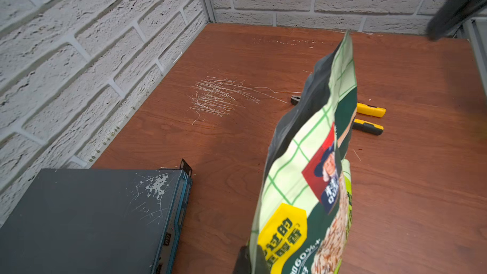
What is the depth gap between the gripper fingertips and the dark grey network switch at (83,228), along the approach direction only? Approximately 129 millimetres.
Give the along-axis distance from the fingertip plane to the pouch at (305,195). About 18 millimetres.
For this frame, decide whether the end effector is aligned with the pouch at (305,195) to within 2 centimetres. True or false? False.
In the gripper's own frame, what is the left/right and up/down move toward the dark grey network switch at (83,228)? 255 millimetres to the left, 133 millimetres down.
